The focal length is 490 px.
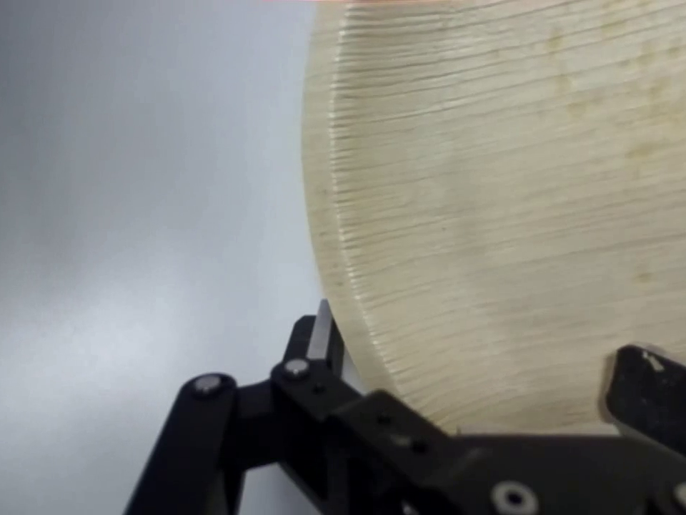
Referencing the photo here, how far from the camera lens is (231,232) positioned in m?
0.179

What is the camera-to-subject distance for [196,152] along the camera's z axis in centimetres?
18.0

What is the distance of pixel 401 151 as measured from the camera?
146 millimetres

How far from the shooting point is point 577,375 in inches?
5.97

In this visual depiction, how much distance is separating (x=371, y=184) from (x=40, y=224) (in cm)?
15.3

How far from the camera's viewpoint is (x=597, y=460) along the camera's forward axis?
3.08 inches

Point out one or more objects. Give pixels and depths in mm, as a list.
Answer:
- plate [570,207]: 144 mm

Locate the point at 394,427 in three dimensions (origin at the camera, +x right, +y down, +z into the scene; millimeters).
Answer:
(9, 31, 88)

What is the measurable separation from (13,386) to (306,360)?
19.0 cm

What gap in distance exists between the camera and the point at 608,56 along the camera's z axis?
132mm

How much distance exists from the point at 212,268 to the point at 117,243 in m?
0.045

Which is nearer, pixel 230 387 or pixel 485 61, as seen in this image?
pixel 230 387

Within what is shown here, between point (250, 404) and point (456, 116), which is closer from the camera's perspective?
point (250, 404)

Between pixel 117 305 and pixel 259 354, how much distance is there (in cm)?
6.7

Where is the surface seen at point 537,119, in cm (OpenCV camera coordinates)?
(5.7, -4.1, 14.1)

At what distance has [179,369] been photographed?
19.8 cm

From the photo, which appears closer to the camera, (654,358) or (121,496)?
(654,358)

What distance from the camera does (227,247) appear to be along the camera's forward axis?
0.593ft
